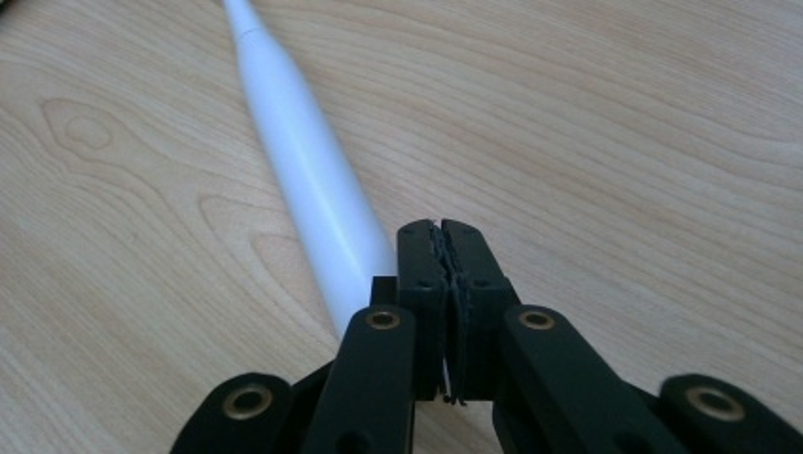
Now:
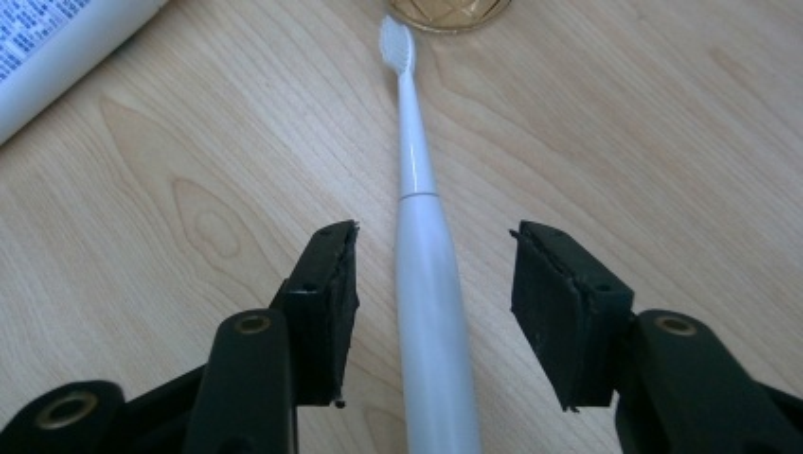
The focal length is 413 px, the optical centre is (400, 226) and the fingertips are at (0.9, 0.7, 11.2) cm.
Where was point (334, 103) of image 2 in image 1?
[193, 10]
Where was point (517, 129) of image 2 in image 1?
out of view
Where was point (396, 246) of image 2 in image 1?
[241, 78]
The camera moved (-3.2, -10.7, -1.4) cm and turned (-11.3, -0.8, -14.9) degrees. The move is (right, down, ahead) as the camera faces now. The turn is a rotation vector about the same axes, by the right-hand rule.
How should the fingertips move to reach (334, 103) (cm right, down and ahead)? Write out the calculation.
Same point in image 1: (193, 10)
Lens distortion: small
With the camera's turn undone = (193, 10) rotated by (11.3, 0.8, 14.9) degrees = (252, -160)
Shift in y = -160 - 103 = -263 px
Pixels from centre = -160 - 226 = -386 px
Depth = (focal length * move down - pixels from centre * move ahead) / shift = (413 * (-10.7) - (-386) * (-1.4)) / (-263) = (-4419.1 - 540.4) / (-263) = -4959.5 / (-263) = 18.9 cm
Right of the camera = (x - centre x) * depth / focal length = (334 - 400) * 18.9 / 413 = -3.0 cm
Down from the camera = (y - centre y) * depth / focal length = (103 - 226) * 18.9 / 413 = -5.6 cm
From the fingertips = (right, down, depth) - fingertips = (-3.0, -5.6, 18.9) - (0.9, 0.7, 11.2) = (-3.9, -6.3, 7.7) cm
Would closing now pinch that exact spot? no
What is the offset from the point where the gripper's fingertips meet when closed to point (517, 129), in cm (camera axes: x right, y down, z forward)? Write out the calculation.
Same point in image 1: out of view, so can't triangulate
Estimated depth ≈ 18.3 cm
Right of the camera = (x - centre x) * depth / focal length = (517 - 400) * 18.3 / 413 = 5.2 cm
Down from the camera = (y - centre y) * depth / focal length = (129 - 226) * 18.3 / 413 = -4.3 cm
From the fingertips = (right, down, depth) - fingertips = (5.2, -4.3, 18.3) - (0.9, 0.7, 11.2) = (4.3, -5.0, 7.1) cm
Would closing now pinch that exact spot? no
